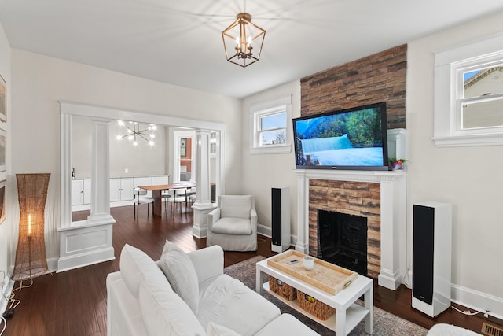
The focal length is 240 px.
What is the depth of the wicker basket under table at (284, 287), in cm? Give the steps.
Edges: (268, 281), (296, 297)
Physical size ≈ 30.8 cm
Apparent size = √((296 − 268)² + (297 − 281)²) = 32 px
Distance from the camera = focal length × physical size ÷ apparent size = 240 × 30.8 ÷ 32 = 231.0 cm
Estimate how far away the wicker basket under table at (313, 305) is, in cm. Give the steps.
Edges: (296, 293), (334, 314)
Physical size ≈ 35.7 cm
Apparent size = √((334 − 296)² + (314 − 293)²) = 43 px
Distance from the camera = focal length × physical size ÷ apparent size = 240 × 35.7 ÷ 43 = 199.3 cm
